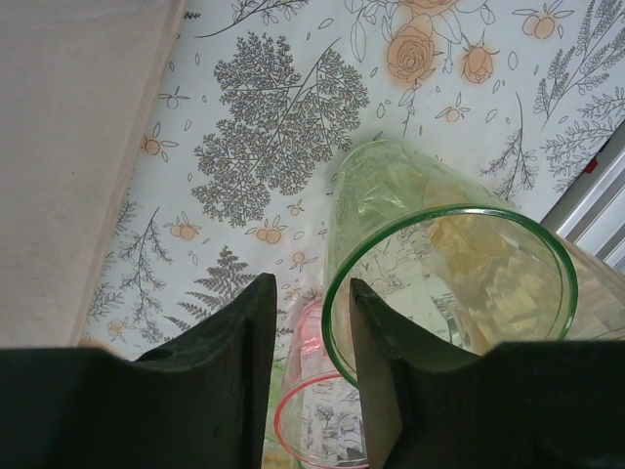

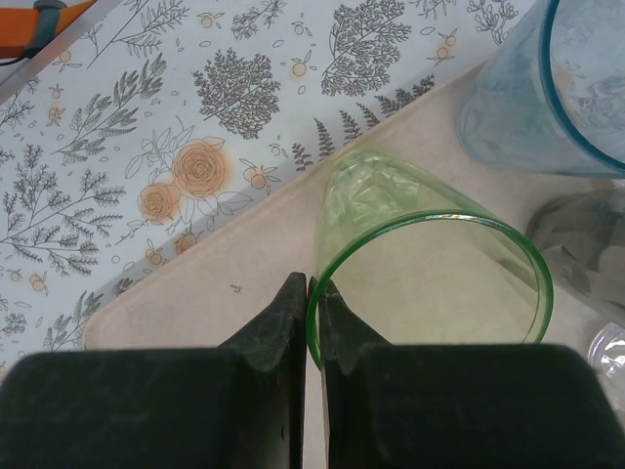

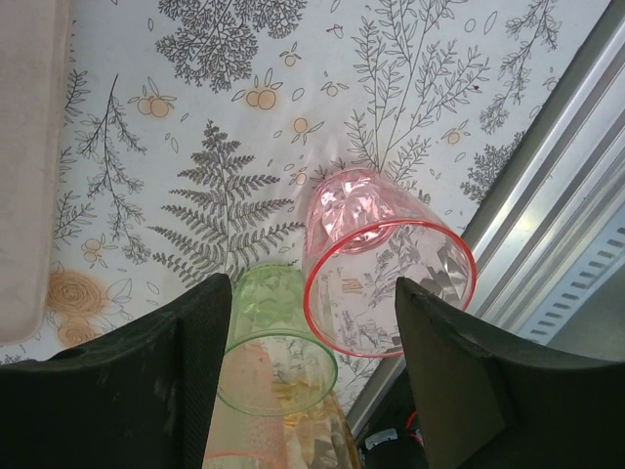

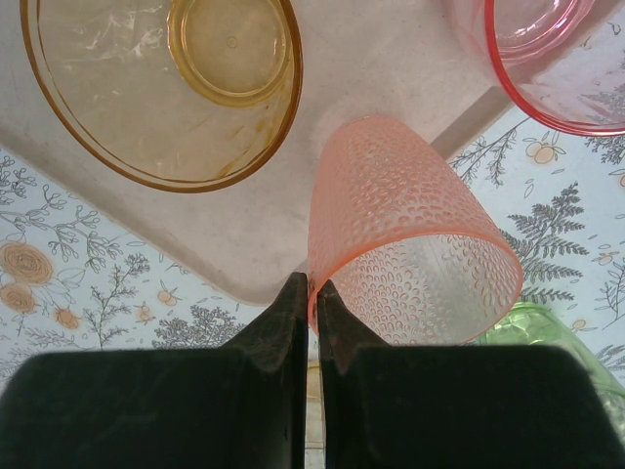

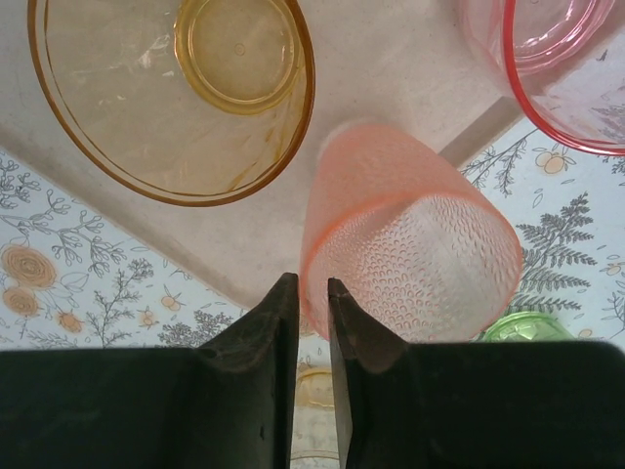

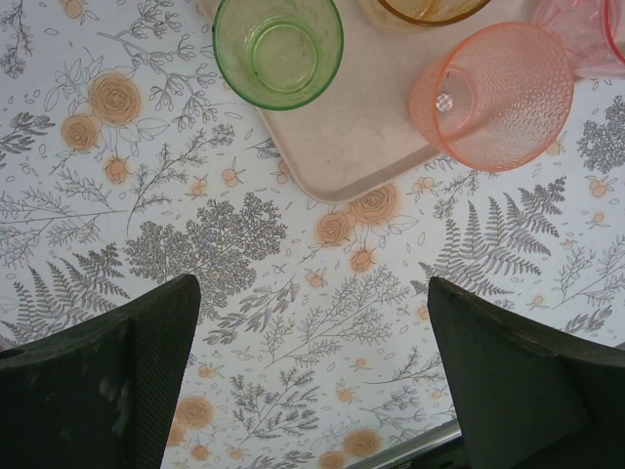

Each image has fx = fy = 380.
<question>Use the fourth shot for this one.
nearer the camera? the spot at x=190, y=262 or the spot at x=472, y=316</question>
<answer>the spot at x=472, y=316</answer>
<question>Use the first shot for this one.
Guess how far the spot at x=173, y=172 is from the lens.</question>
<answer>24.7 cm</answer>
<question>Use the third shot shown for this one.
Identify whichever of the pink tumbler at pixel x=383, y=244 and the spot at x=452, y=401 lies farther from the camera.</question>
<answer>the pink tumbler at pixel x=383, y=244</answer>
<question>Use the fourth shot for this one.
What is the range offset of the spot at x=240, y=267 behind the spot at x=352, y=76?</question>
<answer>6.9 cm</answer>
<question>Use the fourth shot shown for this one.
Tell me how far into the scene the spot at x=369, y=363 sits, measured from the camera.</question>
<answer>3.8 cm</answer>
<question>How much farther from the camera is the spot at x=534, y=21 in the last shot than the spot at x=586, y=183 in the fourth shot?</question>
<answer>5.1 cm</answer>
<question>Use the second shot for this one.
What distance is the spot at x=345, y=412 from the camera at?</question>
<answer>5.2 cm</answer>
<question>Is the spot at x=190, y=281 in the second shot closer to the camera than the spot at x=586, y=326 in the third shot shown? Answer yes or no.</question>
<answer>yes</answer>
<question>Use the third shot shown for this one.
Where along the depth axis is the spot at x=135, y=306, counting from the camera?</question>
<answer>28.2 cm</answer>
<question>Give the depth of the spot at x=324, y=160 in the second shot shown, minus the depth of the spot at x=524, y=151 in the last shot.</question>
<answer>4.3 cm</answer>
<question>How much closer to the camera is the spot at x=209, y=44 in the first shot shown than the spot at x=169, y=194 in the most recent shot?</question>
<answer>10.8 cm</answer>
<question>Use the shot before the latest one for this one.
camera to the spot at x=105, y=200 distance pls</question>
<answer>23.9 cm</answer>
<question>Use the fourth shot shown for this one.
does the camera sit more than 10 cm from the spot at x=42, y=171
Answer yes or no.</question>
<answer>yes</answer>
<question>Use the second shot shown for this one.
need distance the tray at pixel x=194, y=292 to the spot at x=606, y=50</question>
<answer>31.7 cm</answer>
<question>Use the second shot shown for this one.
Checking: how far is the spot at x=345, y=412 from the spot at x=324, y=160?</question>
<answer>22.7 cm</answer>
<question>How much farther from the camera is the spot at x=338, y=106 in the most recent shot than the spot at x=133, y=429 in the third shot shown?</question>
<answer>22.8 cm</answer>
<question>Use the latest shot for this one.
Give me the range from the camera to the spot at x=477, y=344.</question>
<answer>10.1 cm</answer>
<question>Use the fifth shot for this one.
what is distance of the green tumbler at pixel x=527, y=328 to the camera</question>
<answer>26.4 cm</answer>
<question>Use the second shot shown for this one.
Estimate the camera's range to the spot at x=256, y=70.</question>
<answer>26.4 cm</answer>
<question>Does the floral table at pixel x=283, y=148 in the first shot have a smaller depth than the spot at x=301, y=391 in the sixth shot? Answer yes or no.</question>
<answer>yes</answer>
